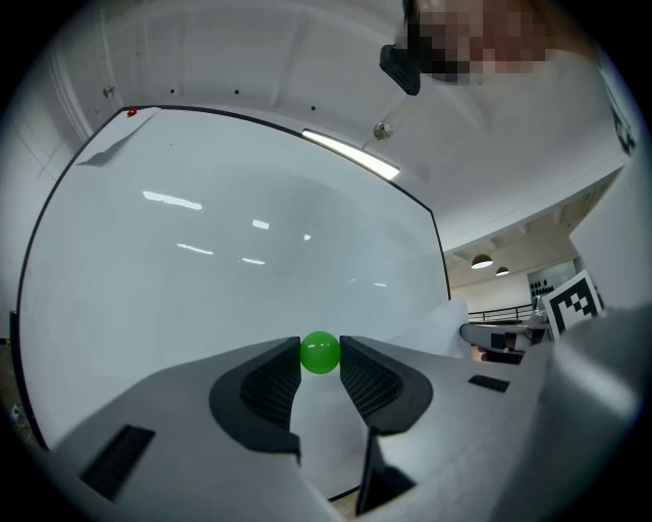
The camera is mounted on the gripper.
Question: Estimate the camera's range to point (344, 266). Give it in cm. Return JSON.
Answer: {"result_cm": 27.9}

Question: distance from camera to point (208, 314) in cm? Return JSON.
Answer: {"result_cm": 16.0}

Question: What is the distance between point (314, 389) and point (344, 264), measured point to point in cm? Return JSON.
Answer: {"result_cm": 21.4}

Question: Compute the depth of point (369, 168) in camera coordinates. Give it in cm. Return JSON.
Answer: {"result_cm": 43.2}

